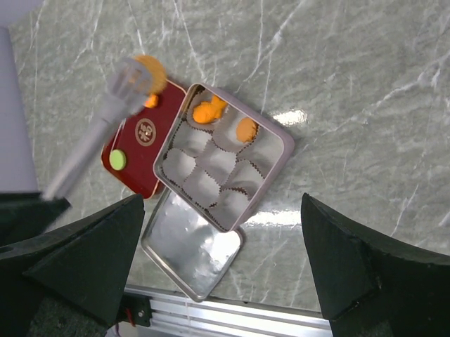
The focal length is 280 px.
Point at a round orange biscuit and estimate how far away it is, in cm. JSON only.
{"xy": [246, 128], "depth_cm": 42.9}
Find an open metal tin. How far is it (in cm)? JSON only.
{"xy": [285, 144], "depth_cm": 37.9}
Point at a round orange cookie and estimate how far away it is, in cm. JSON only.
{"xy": [149, 70], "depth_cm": 33.4}
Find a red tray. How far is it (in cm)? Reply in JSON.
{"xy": [144, 175], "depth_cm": 57.4}
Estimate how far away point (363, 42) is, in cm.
36.6
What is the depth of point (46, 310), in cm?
7.3
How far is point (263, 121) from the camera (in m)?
0.411
